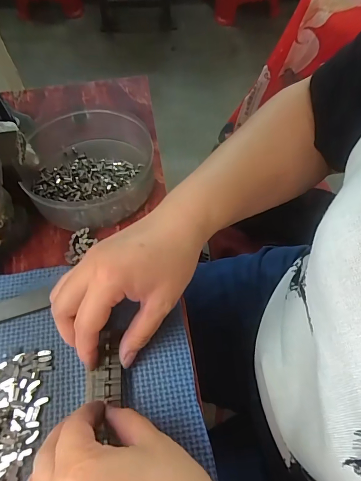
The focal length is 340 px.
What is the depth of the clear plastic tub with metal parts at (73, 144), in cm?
36.9
